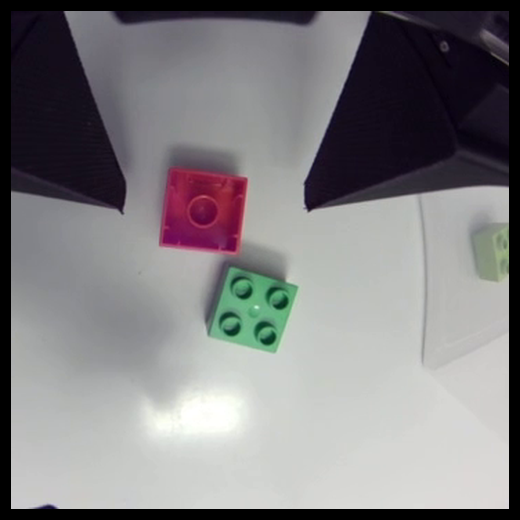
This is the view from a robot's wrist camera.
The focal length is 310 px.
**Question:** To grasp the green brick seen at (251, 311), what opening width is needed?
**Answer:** 1.3 inches

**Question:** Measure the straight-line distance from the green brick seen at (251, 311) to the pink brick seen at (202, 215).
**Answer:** 1.8 inches

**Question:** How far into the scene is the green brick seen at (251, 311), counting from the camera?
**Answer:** 5.2 inches

